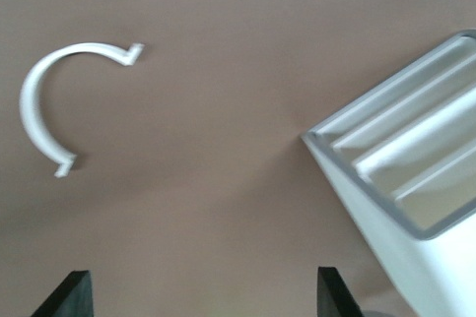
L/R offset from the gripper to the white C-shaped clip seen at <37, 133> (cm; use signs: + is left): 23
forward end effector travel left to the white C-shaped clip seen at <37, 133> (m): 0.32
